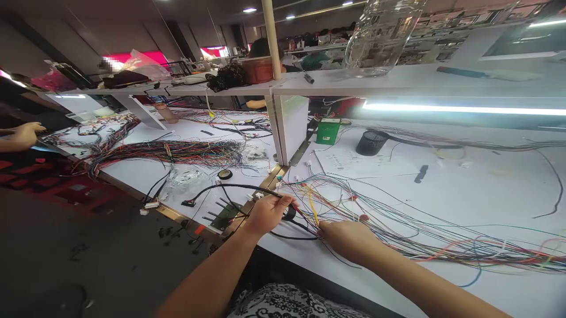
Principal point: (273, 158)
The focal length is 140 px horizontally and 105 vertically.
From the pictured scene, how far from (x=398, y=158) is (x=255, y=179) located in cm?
55.0

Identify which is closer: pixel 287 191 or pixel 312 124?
pixel 287 191

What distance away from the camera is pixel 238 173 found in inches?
21.75

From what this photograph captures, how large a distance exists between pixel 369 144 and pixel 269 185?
1.391ft

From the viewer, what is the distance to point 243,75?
35.7cm

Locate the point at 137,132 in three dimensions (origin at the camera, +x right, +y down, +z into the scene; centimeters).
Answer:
(-102.3, -25.8, 105.3)

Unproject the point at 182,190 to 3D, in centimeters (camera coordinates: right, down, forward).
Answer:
(-29.2, 14.0, 45.2)

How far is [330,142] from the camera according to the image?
0.629 meters

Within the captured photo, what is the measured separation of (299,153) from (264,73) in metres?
0.412

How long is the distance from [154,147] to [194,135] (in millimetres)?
224

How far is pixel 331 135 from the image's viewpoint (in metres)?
0.600

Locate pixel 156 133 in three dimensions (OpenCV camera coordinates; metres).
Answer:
(-0.847, -0.234, 1.012)

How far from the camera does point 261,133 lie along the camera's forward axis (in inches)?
31.26

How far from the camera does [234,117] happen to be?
1.020 meters

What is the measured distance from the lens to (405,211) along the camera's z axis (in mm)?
373

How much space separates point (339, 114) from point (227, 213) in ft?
2.903

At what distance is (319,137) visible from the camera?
631 mm

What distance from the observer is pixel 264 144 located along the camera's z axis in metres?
0.689

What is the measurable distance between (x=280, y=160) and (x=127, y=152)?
2.839 ft
